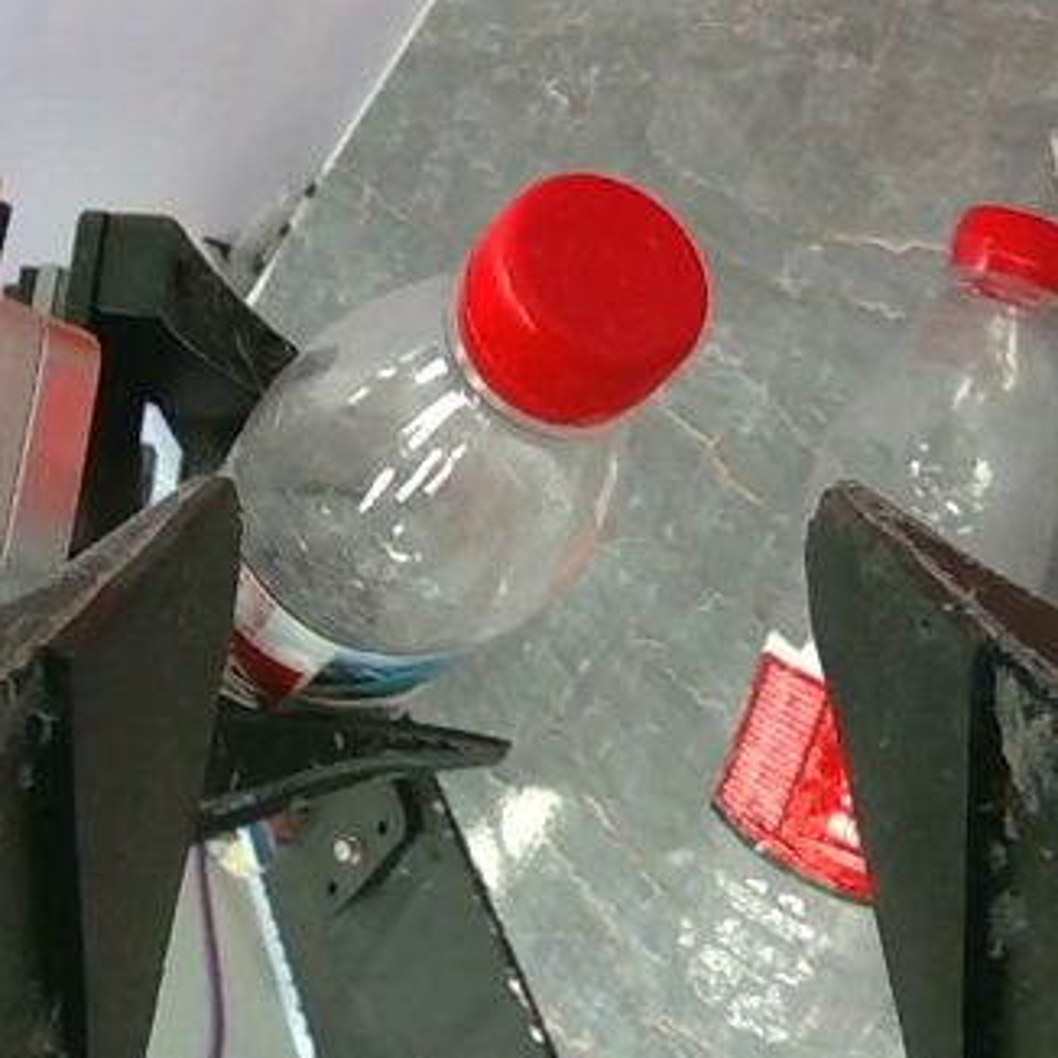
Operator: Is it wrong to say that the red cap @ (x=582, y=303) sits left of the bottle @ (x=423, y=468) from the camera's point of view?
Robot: yes
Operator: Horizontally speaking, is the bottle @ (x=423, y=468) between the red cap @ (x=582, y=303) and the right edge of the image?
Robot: no
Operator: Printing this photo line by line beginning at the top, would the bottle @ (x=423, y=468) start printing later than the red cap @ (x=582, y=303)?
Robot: yes
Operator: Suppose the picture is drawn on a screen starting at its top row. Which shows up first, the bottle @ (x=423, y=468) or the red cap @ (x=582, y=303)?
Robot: the red cap
